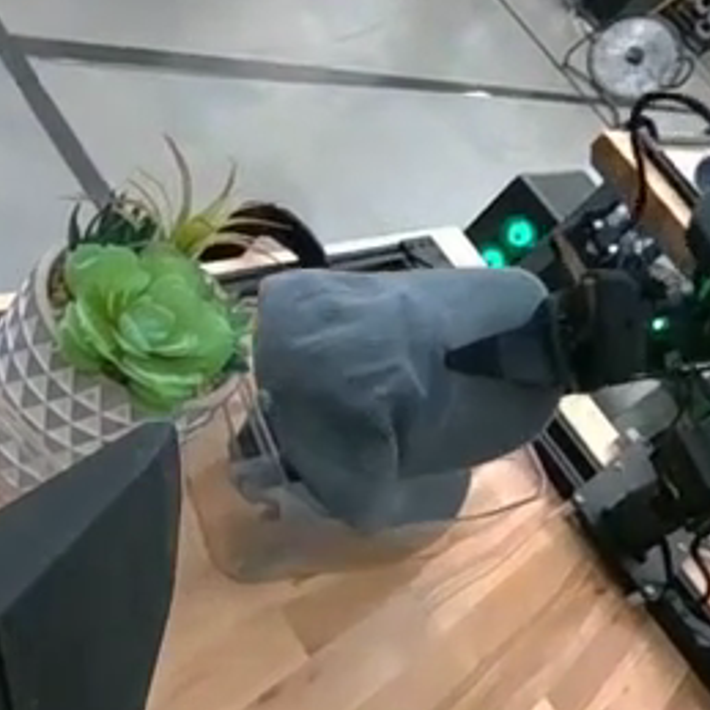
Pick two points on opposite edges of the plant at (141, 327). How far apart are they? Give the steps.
True size ≈ 9.9 cm
Opposite edges: (61, 327), (245, 327)
Size in pixels = 245 − 61 = 184 px
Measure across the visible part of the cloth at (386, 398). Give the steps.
True size ≈ 20.2 cm
Opposite edges: (264, 401), (558, 395)
Size in pixels = √((558 − 264)² + (401 − 395)²) = 294 px
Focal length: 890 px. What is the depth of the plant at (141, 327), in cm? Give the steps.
Distance = focal length × true size ÷ size in pixels = 890 × 9.9 ÷ 184 = 47.9 cm
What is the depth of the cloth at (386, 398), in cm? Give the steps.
Distance = focal length × true size ÷ size in pixels = 890 × 20.2 ÷ 294 = 61.1 cm
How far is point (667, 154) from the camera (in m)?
2.082
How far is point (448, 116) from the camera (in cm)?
368.7
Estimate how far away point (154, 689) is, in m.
0.517
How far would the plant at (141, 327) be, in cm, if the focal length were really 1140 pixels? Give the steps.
Distance = focal length × true size ÷ size in pixels = 1140 × 9.9 ÷ 184 = 61.3 cm
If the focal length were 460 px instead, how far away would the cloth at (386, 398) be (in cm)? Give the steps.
Distance = focal length × true size ÷ size in pixels = 460 × 20.2 ÷ 294 = 31.6 cm
